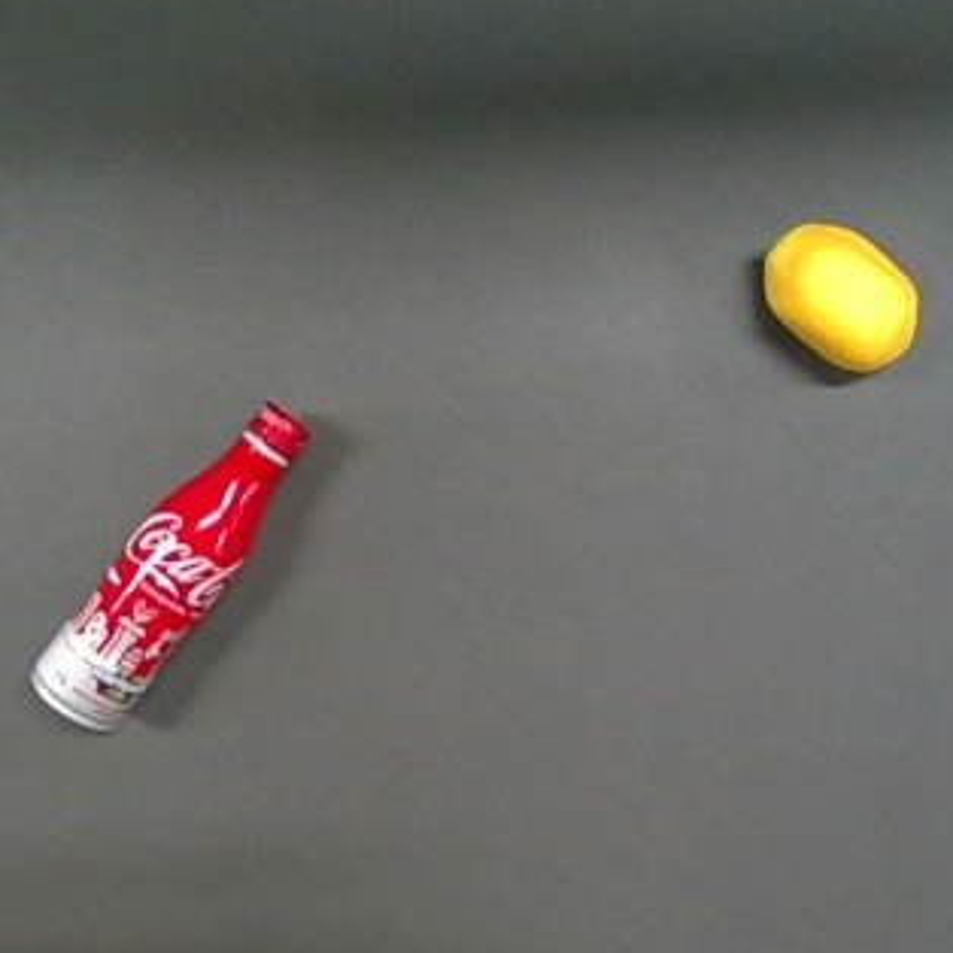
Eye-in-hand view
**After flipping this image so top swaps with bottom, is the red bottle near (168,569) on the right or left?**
left

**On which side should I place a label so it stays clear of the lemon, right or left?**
left

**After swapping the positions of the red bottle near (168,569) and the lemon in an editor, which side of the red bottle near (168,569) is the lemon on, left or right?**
left

